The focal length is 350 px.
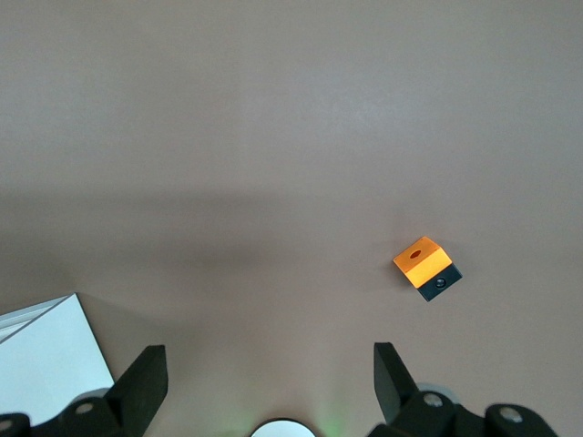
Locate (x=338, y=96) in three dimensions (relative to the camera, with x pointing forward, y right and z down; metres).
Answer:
(0.580, 0.074, -0.203)

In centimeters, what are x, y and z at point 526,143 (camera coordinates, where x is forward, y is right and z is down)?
(59.4, 39.7, -13.0)

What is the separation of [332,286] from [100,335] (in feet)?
1.50

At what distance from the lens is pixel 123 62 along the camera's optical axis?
0.57 m

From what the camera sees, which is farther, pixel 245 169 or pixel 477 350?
pixel 477 350

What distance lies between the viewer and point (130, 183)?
2.013ft

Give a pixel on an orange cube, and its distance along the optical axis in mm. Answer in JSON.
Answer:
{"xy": [425, 265], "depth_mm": 571}

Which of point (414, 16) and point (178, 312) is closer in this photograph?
point (414, 16)

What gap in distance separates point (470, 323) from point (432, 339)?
7.8 cm

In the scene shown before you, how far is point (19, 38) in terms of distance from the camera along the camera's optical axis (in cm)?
56.3

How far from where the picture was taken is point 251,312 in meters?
0.67

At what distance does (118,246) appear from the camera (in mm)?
639

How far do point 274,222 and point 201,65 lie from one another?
287 millimetres

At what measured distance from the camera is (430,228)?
630 mm

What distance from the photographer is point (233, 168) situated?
60.7 centimetres

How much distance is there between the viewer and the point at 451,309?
664mm

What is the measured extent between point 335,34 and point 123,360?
0.71 metres
